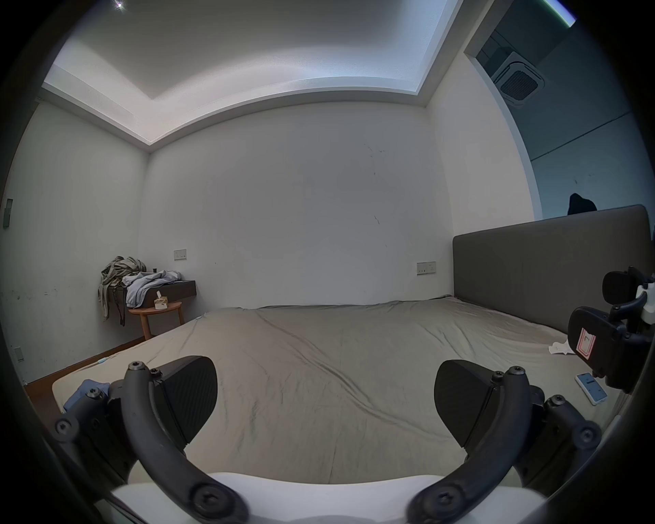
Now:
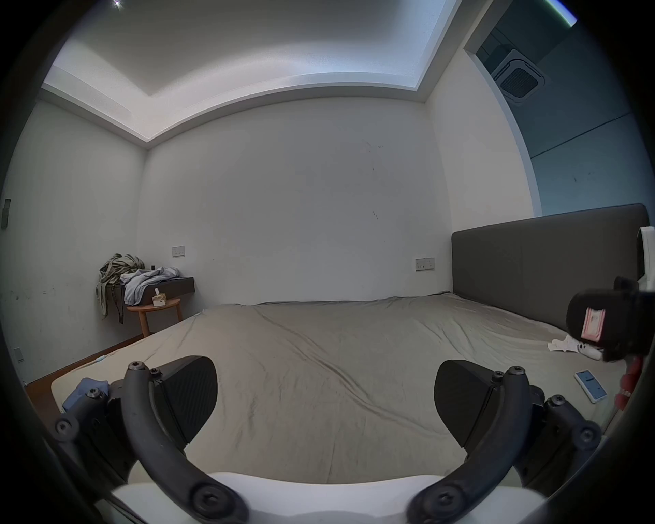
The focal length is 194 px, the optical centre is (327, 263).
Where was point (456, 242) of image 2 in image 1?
[457, 246]
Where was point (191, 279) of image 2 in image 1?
[193, 283]
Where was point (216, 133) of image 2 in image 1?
[218, 137]
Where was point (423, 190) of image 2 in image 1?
[425, 194]
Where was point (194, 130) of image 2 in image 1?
[197, 134]
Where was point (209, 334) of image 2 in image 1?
[211, 337]
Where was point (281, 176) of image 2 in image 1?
[283, 181]
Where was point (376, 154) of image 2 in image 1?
[377, 158]
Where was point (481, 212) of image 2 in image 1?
[482, 215]
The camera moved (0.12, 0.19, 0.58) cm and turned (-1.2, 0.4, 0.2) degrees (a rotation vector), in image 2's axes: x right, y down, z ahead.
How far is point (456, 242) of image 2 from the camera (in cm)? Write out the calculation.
In image 1: (457, 246)
Lens distortion: too large to triangulate
Depth ~ 130.1 cm
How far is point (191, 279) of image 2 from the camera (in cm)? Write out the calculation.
In image 1: (193, 283)
Lens distortion: too large to triangulate
Depth ~ 147.9 cm
